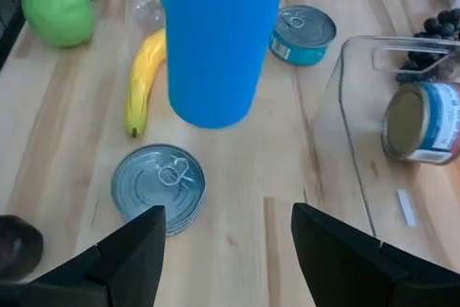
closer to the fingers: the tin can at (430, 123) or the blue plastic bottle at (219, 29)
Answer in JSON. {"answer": "blue plastic bottle"}
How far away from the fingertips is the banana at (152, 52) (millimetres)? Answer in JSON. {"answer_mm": 304}
